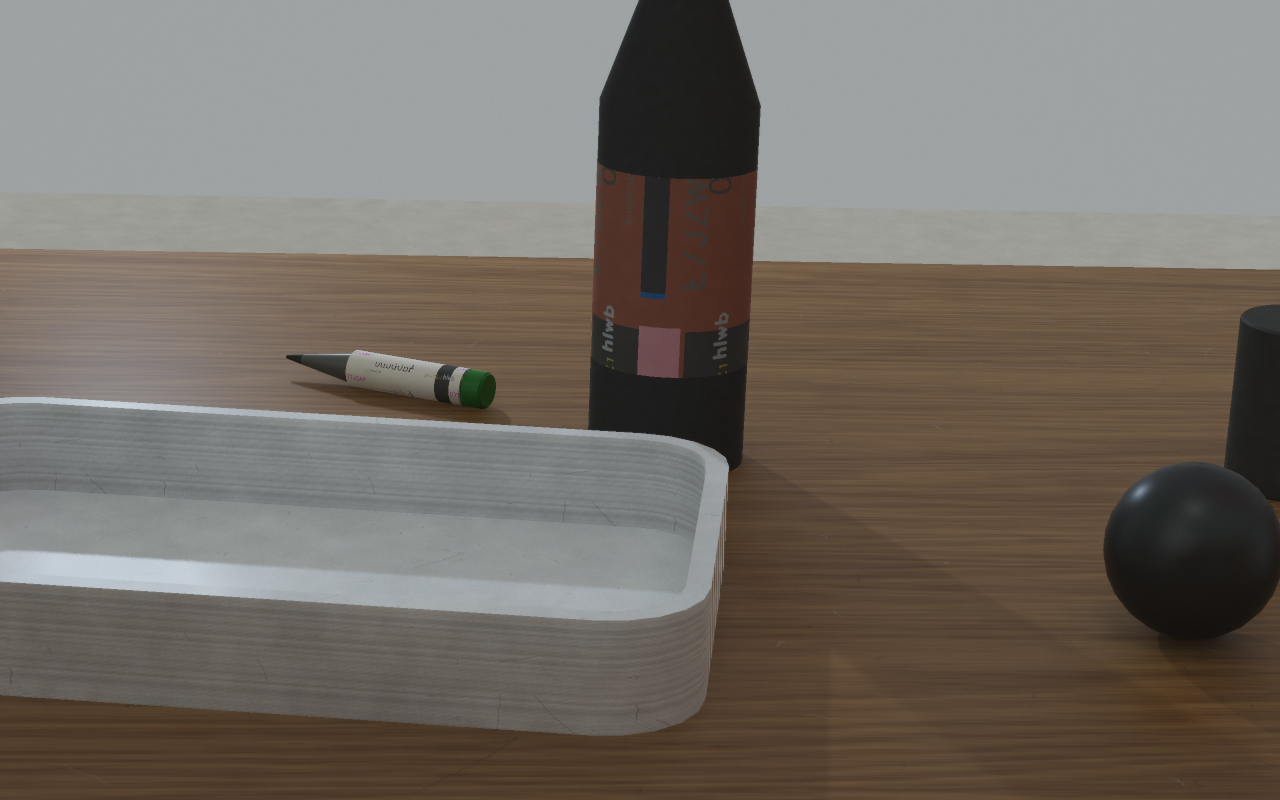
deeper object, the marker seen at column 406, row 376 vs the ball seen at column 1193, row 550 ... the marker
distance camera to the surface at column 62, row 610 ... 28.6 in
distance the marker seen at column 406, row 376 to the ball seen at column 1193, row 550 ... 14.5 in
dist the surface at column 321, row 678 to the surface at column 747, row 145 ... 11.6 in
foreground pick, the surface at column 747, row 145 vs the surface at column 54, row 250 ... the surface at column 747, row 145
the surface at column 162, row 487 depth from viewpoint ... 35.3 in
